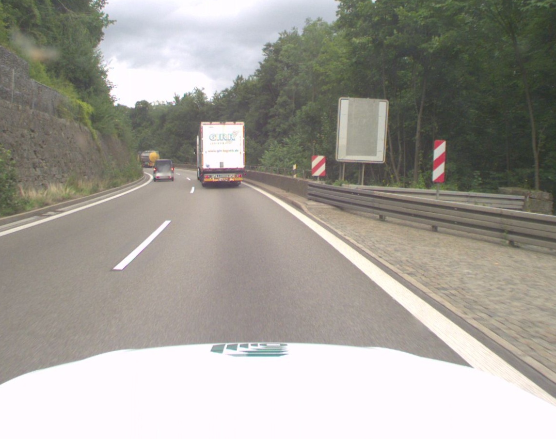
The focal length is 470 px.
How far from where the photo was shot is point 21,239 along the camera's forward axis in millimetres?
10101

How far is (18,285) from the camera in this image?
6.06 metres

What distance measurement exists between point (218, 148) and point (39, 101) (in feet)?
31.9

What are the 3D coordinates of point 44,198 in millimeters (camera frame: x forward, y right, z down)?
(16644, -8637, -743)

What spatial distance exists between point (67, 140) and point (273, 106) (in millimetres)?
44963

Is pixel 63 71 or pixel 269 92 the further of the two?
pixel 269 92

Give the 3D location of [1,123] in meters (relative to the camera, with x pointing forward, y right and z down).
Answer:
(15.39, -9.67, -3.27)

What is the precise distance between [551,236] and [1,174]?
14.5 metres

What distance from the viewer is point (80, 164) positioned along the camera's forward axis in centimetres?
2410

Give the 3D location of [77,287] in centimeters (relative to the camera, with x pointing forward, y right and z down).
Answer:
(597, -260, 84)

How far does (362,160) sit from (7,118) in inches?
533

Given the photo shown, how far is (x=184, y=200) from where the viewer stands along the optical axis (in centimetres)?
1990

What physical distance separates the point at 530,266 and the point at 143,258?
6.23 meters

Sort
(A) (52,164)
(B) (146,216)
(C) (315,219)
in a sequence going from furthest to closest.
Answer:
(A) (52,164) → (B) (146,216) → (C) (315,219)

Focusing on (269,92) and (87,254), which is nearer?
(87,254)

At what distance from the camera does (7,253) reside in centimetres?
830

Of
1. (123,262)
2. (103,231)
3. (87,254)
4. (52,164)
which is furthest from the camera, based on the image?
(52,164)

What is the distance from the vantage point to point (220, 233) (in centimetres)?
1051

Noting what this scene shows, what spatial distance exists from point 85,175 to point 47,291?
67.0 ft

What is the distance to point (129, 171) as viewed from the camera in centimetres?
3663

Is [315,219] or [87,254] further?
[315,219]

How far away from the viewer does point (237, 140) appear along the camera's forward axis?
2667 cm

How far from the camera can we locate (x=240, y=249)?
8521 millimetres
